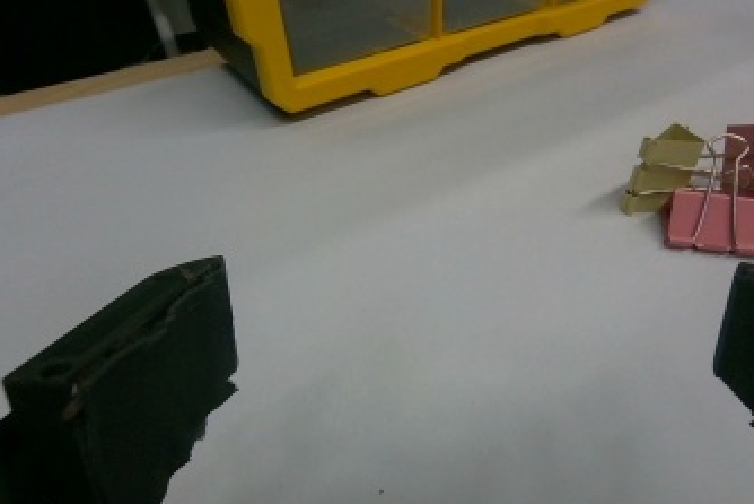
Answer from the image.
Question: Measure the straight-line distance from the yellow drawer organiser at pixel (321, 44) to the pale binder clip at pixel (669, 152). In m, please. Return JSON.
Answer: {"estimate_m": 0.222}

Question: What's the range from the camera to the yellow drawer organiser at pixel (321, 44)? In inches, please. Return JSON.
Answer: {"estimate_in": 12.5}

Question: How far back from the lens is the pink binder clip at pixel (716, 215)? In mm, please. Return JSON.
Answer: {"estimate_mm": 231}

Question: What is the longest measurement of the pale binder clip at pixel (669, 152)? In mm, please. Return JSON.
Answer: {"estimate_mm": 45}

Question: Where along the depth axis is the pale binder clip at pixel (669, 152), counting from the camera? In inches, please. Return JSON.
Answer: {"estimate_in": 9.1}

